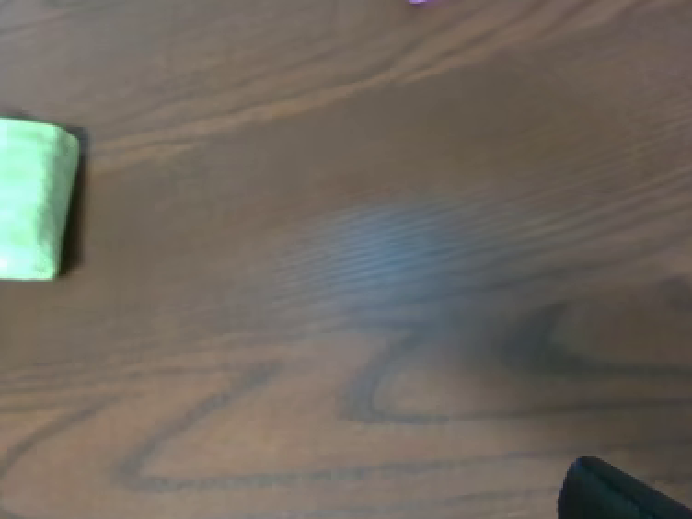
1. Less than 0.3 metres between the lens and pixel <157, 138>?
no
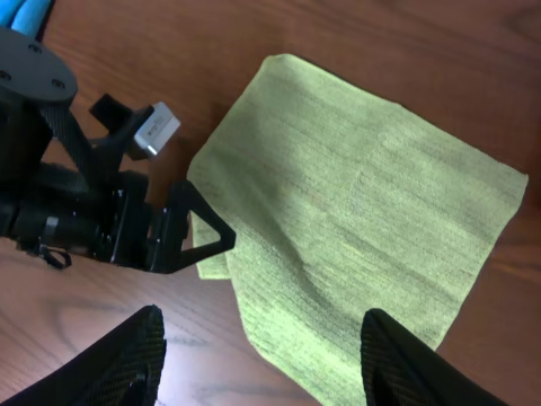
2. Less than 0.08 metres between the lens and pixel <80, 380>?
yes
